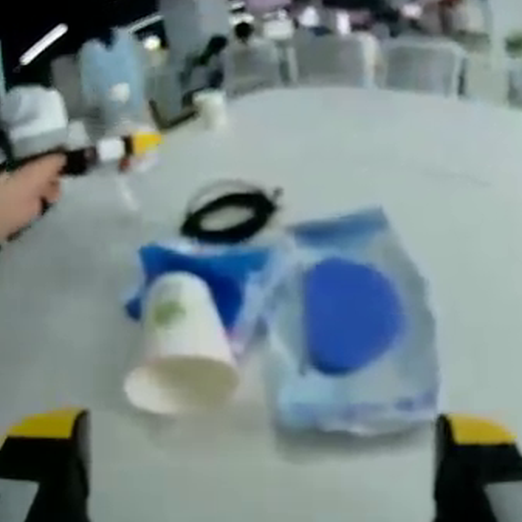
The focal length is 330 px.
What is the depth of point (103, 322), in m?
0.296
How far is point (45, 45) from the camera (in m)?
3.603
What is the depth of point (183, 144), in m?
0.683
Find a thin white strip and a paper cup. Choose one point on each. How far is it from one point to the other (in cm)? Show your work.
Thin white strip: pixel (58, 31), depth ~ 355.8 cm
Paper cup: pixel (185, 374), depth ~ 19.5 cm
Difference in the image plane ~ 505.0 cm
Depth difference = 355.8 - 19.5 = 336.3 cm
Straight-line distance = sqrt(difference in the image plane**2 + depth difference**2) = sqrt(505.0**2 + 336.3**2) = 606.7 cm
